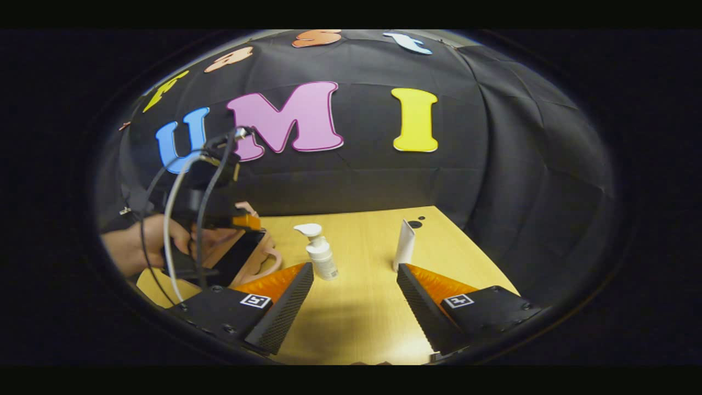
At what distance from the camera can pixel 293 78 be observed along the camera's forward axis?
385mm

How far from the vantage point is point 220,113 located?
39.0cm

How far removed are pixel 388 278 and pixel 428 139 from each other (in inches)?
19.68

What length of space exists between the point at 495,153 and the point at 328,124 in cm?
67.2

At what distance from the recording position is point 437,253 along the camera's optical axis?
412mm

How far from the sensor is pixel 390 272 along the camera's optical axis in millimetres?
372

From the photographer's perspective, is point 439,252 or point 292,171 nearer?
point 439,252

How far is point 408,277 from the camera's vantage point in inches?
4.58

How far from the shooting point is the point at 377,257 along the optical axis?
0.430 metres

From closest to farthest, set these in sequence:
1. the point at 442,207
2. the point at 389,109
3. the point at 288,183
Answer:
the point at 389,109 < the point at 288,183 < the point at 442,207

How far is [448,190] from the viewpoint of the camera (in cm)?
63.6

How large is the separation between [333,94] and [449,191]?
1.946 feet

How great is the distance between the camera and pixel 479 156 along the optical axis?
0.570m

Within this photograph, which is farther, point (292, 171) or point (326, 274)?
point (292, 171)

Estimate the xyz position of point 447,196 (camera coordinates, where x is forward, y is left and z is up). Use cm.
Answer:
(65.2, -39.5, 2.7)

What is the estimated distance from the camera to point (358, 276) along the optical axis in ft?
1.217

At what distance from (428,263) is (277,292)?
39.0 centimetres

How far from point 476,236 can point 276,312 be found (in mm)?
883

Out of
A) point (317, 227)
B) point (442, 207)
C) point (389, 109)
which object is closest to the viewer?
point (317, 227)

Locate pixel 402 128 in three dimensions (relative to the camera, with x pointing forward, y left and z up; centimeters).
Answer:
(49.6, -16.0, 26.4)

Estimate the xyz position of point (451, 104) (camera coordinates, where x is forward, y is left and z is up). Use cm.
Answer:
(46.7, -36.2, 40.2)

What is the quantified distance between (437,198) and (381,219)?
261 millimetres

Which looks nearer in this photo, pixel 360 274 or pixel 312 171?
pixel 360 274
